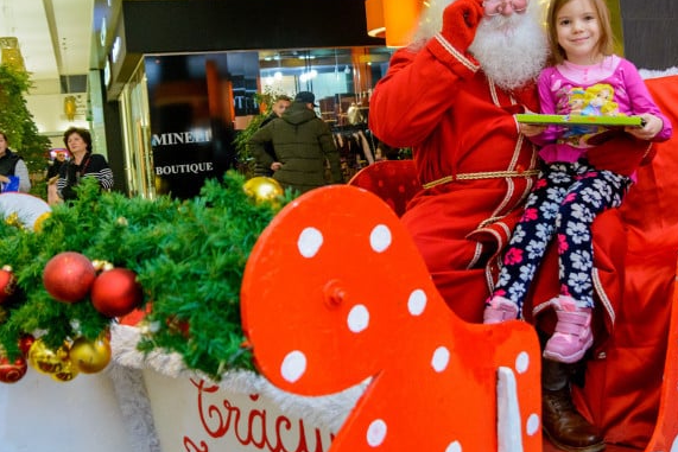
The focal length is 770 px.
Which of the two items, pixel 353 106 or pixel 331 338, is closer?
pixel 331 338

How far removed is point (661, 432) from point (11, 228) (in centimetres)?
121

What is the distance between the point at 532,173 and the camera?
1.80 meters

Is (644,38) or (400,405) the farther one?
(644,38)

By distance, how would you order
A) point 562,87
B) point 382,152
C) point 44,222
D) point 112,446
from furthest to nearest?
point 382,152, point 562,87, point 112,446, point 44,222

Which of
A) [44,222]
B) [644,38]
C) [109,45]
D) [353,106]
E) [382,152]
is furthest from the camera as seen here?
[109,45]

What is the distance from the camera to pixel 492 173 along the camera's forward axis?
5.84ft

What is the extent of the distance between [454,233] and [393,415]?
821mm

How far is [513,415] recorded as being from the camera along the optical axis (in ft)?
3.52

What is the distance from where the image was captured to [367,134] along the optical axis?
10.5m

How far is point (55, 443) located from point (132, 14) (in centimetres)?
927

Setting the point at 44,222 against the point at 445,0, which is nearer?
the point at 44,222

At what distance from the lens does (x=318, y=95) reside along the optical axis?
35.7 feet

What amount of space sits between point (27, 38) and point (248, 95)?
13279mm

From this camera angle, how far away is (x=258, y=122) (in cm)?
955

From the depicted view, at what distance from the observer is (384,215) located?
92cm

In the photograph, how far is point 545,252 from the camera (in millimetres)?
1595

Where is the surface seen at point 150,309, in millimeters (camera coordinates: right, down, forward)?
(-225, 99, 960)

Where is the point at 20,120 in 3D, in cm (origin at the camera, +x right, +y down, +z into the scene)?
(-519, -176, 1312)

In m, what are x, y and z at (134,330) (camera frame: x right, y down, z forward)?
(-0.33, 0.17, 1.31)

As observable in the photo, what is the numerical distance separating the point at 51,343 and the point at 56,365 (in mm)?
33

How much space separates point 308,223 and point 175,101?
32.6ft

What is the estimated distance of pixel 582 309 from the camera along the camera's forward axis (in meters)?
1.53
